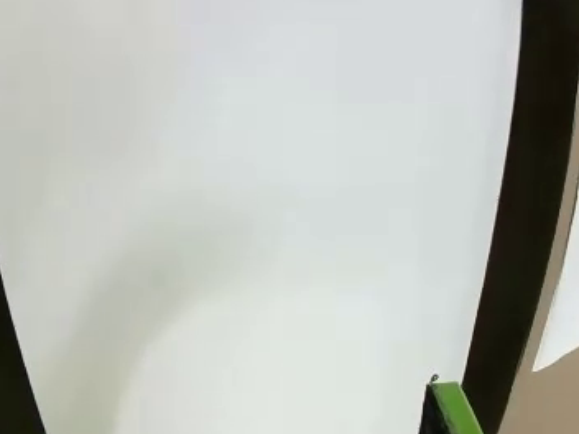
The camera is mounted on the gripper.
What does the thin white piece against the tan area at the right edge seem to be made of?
Probably paper
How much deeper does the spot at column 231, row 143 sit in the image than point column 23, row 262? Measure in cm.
Approximately 2.7 centimetres.
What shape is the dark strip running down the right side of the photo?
It is a long, gently curved band.
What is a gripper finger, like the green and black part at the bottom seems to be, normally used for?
It is normally used for grasping and holding objects.
